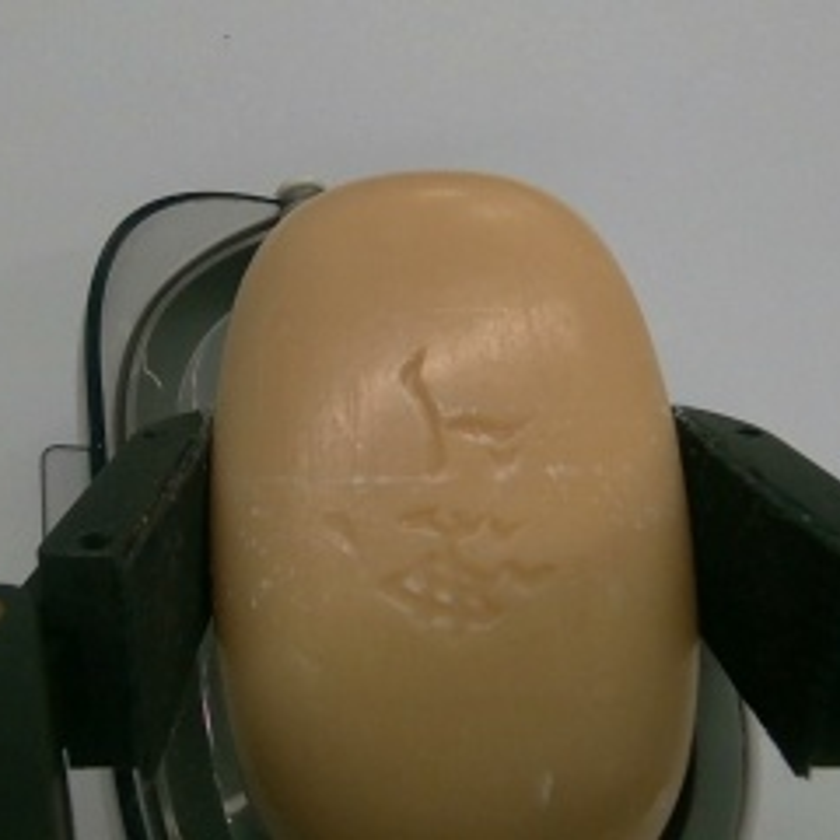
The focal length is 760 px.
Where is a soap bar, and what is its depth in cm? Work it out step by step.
Position in the image: (449, 523)
Edge pixels: (215, 505), (684, 505)
Span in pixels = 684 - 215 = 469 px
Real span ≈ 5.2 cm
Depth = focal length × real span / span in pixels = 760 × 5.2 / 469 = 8.4 cm
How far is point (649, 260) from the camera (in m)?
0.198
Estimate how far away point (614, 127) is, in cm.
21.7
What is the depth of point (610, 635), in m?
0.076
